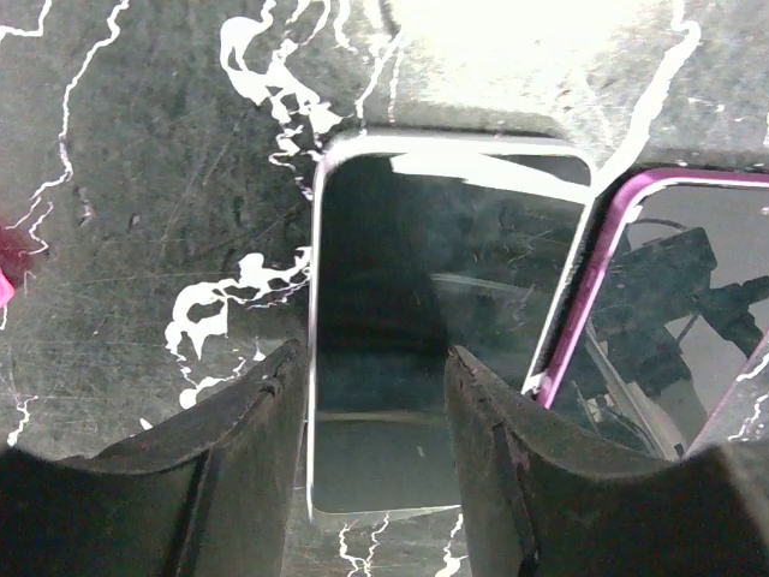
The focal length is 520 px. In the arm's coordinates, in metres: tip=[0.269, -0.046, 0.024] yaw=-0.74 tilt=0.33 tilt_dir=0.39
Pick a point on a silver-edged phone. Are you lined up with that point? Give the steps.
Silver-edged phone: pixel (423, 277)
Where the gripper would land: (372, 346)
Offset right in the image ≈ 0.014 m
Offset up in the image ≈ 0.023 m
Image right, in the arm's axes = (cos(yaw), sin(yaw)) = (cos(-0.74), sin(-0.74)) = (0.738, -0.674)
Image up, in the arm's axes = (-sin(yaw), cos(yaw)) = (0.674, 0.738)
Move = offset right × image right + offset up × image up = 0.014 × (0.738, -0.674) + 0.023 × (0.674, 0.738) = (0.026, 0.008) m
New position = tip + move = (0.269, -0.046) + (0.026, 0.008) = (0.295, -0.038) m
Length of the move = √(0.026² + 0.008²) = 0.027 m
Lined up (within 0.02 m)? 0.027 ≥ 0.02, so no
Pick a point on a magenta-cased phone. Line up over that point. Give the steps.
Magenta-cased phone: pixel (699, 290)
Where the gripper would land: (372, 346)
Offset right in the image ≈ 0.102 m
Offset up in the image ≈ 0.012 m
Image right, in the arm's axes = (cos(yaw), sin(yaw)) = (cos(-0.74), sin(-0.74)) = (0.738, -0.674)
Image up, in the arm's axes = (-sin(yaw), cos(yaw)) = (0.674, 0.738)
Move = offset right × image right + offset up × image up = 0.102 × (0.738, -0.674) + 0.012 × (0.674, 0.738) = (0.083, -0.060) m
New position = tip + move = (0.269, -0.046) + (0.083, -0.060) = (0.352, -0.106) m
Length of the move = √(0.083² + (-0.060)²) = 0.102 m
Lined up already (within 0.02 m)? 0.102 ≥ 0.02, so no
